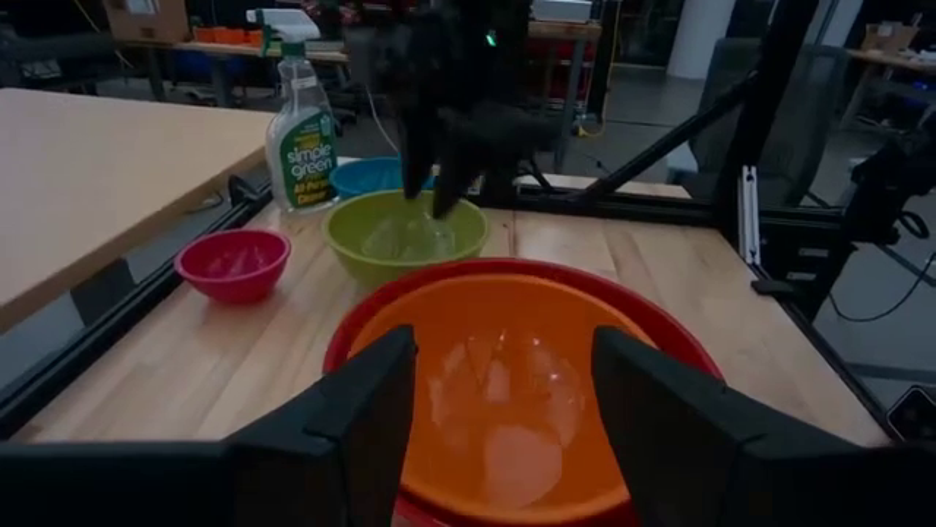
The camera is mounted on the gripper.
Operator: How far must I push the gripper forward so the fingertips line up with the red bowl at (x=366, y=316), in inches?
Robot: 8.3 inches
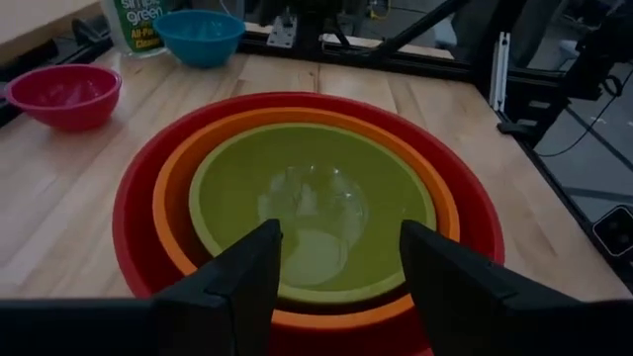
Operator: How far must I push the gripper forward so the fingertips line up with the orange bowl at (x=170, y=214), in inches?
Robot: 3.6 inches
